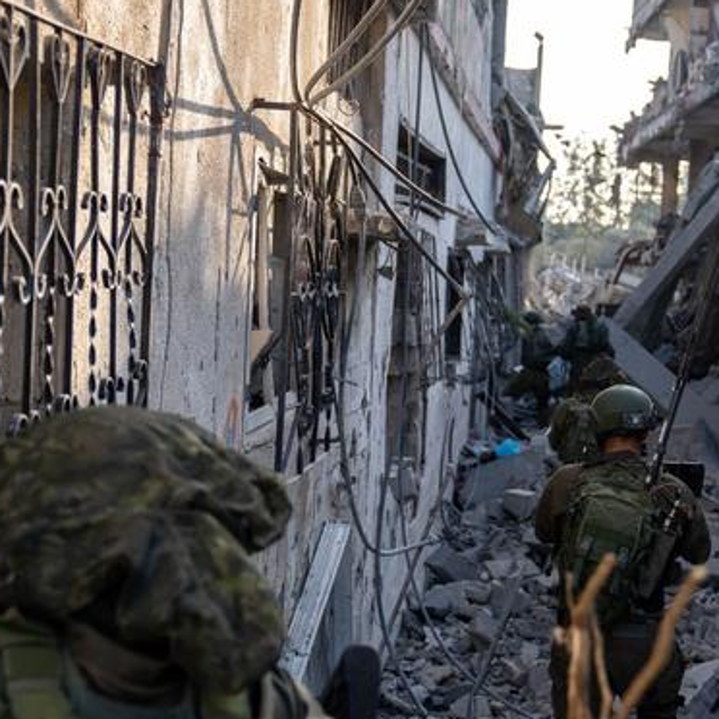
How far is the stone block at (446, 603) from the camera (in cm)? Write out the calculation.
Edge pixels: (422, 603), (469, 603)
Actual size ≈ 32.5 cm
Size in the image = 469 - 422 = 47 px
Focal length ≈ 1350 px
Distance = focal length · actual size / size in the image = 1350 · 32.5 / 47 = 933.5 cm
